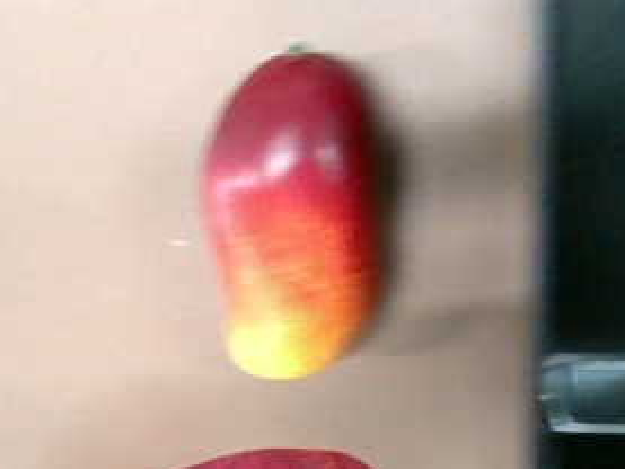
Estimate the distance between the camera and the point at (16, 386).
about 398 mm
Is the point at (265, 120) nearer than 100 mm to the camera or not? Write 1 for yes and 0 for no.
0
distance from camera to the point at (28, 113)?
about 359 mm
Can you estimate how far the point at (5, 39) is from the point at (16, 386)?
about 153 mm
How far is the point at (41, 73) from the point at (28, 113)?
about 18 mm
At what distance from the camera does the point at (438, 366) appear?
about 357 mm
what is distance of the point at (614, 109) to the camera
about 315 mm
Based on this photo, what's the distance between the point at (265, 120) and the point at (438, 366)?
about 131 mm
